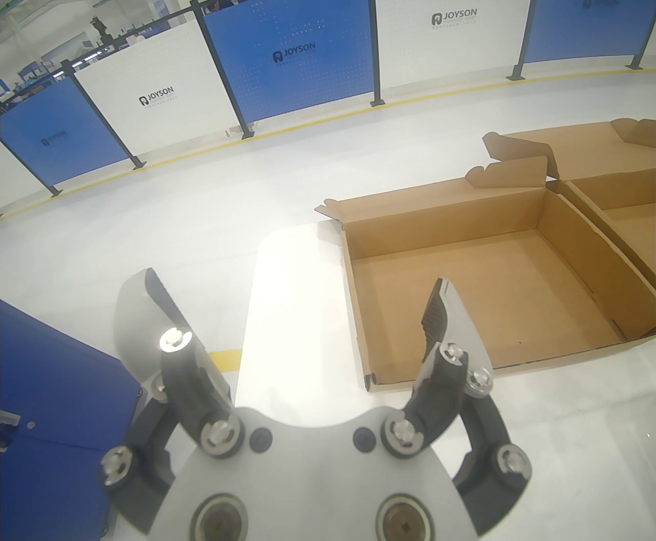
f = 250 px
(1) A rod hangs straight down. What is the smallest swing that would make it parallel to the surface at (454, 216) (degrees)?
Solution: 15
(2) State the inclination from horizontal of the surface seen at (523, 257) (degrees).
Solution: 2
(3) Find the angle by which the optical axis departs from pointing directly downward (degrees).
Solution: 40
